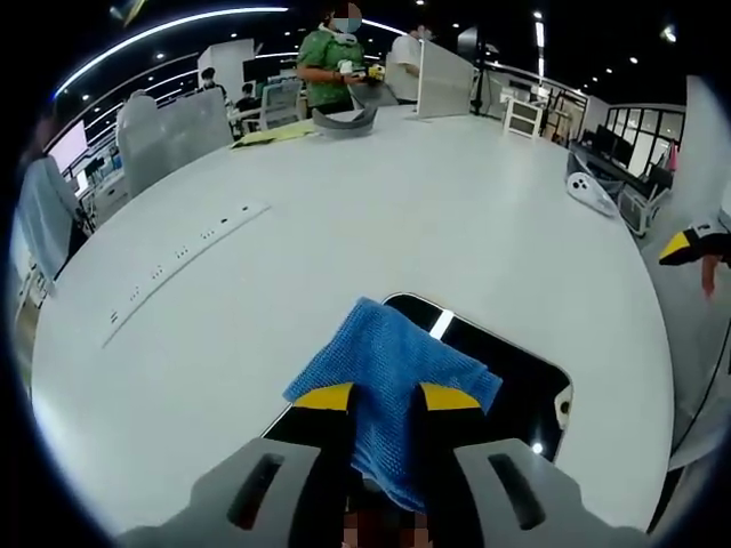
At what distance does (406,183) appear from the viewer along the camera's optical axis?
340 mm

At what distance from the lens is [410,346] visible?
133 millimetres

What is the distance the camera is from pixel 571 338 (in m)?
0.158

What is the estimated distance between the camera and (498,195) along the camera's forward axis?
33.2cm

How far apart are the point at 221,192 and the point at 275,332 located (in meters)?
0.336

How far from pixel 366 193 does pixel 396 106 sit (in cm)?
127.6

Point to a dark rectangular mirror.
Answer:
(521, 372)

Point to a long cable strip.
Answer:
(173,265)

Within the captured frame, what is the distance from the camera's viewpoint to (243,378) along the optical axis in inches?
5.43

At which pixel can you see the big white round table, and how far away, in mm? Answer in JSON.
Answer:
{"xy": [377, 206], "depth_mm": 289}

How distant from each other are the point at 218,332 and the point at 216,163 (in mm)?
575

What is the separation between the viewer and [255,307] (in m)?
0.180

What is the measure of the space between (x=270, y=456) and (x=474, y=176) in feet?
1.486

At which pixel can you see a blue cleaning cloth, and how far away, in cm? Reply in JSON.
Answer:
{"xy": [394, 377], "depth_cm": 12.0}

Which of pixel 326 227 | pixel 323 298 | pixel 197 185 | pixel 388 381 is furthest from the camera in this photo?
pixel 197 185

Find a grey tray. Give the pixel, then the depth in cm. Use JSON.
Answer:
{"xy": [342, 126], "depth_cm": 52.8}

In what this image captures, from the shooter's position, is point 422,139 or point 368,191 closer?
point 368,191

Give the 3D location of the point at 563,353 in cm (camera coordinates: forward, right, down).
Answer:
(15.0, 15.2, 6.1)

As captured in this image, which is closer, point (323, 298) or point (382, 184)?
point (323, 298)

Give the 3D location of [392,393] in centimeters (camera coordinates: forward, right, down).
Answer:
(11.5, 0.7, 5.8)

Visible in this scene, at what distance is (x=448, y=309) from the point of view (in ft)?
0.597

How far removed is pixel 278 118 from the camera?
2.067 meters
